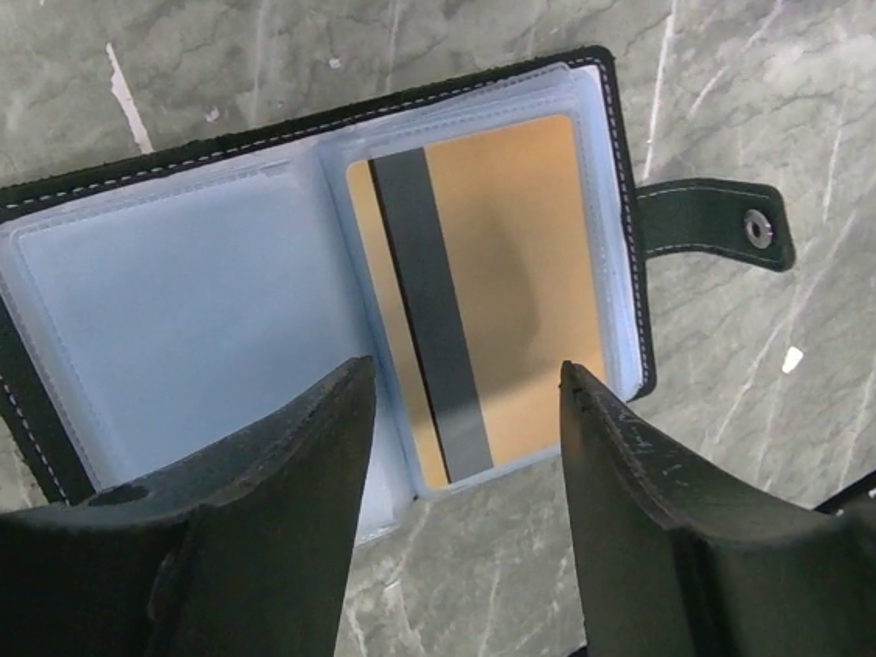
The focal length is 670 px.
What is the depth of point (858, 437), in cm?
26.9
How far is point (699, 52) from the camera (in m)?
0.189
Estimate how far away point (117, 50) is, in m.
0.132
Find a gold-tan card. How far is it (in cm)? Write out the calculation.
Position in the image: (469, 213)
Endpoints: (385, 328), (592, 278)
Apparent span = √((592 − 385)² + (328 − 278)²) = 213 px
Real span ≈ 5.4 cm
Depth = focal length × real span / apparent span = 670 × 5.4 / 213 = 17.0 cm
